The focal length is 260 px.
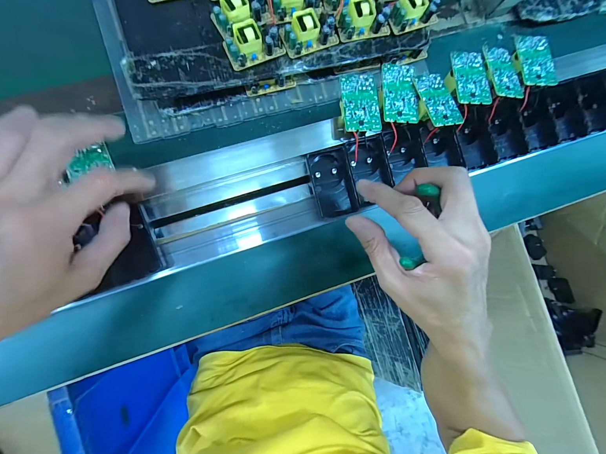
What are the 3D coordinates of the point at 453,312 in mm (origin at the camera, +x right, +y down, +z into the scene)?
(112, 64, 191)

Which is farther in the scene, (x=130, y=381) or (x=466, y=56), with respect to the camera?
(x=130, y=381)

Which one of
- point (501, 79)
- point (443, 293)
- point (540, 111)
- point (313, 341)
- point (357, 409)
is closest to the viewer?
point (443, 293)

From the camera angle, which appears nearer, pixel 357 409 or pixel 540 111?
pixel 540 111

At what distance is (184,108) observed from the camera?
1.023 feet

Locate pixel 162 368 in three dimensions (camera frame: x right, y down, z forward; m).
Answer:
(-0.309, 0.311, 0.562)

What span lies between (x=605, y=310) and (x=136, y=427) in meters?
1.14

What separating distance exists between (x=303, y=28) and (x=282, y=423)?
47.1 cm

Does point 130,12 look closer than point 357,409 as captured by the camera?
Yes

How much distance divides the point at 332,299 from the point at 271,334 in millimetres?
126

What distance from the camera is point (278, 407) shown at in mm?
339

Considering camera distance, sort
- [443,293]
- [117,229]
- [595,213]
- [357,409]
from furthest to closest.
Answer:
[595,213], [357,409], [117,229], [443,293]

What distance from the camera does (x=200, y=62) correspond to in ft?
0.95

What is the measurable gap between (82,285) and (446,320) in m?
0.27

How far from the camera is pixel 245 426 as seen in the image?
330mm

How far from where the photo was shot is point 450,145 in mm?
291

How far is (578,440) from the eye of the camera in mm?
418

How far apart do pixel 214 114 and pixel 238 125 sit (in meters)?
0.03

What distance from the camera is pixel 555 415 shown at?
1.436 feet

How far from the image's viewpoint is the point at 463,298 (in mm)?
184

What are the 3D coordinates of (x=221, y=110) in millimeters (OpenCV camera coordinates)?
(-103, -147, 322)

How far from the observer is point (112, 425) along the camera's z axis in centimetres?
38.8
